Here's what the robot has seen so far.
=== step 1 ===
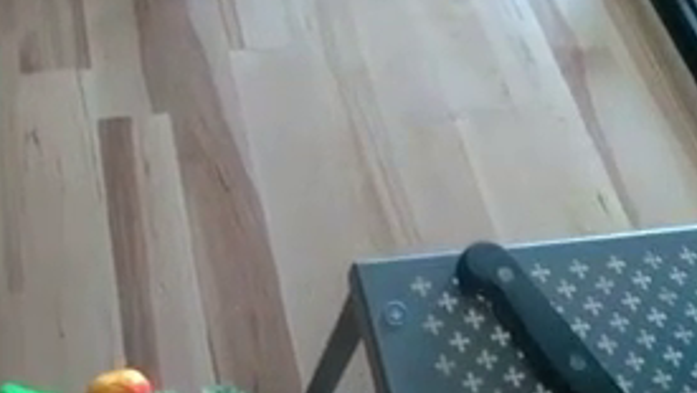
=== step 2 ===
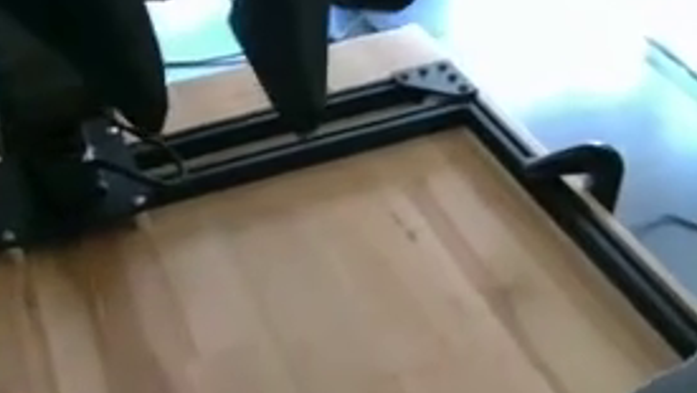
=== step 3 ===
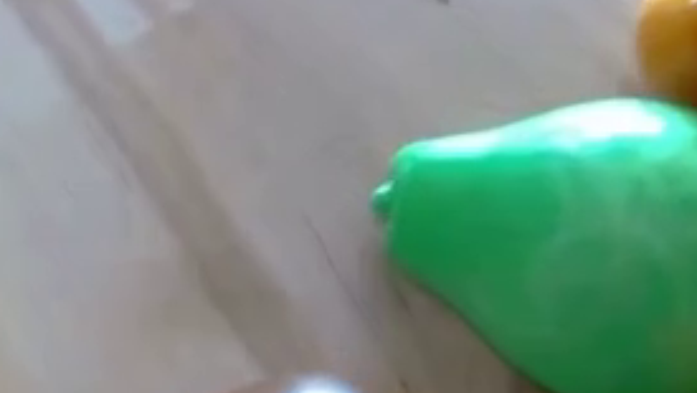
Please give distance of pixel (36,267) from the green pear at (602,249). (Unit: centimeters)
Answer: ~9.1 centimetres
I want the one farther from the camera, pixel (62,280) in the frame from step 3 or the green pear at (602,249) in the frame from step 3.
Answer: Pixel (62,280) in the frame from step 3
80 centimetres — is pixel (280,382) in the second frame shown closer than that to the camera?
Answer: Yep
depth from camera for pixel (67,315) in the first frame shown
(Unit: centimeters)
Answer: ~41.3 centimetres
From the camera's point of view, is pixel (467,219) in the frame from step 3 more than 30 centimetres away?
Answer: Nope
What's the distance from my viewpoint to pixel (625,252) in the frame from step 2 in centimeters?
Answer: ~63.6 centimetres
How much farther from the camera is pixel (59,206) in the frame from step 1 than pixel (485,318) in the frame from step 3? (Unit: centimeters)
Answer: 32.5 centimetres
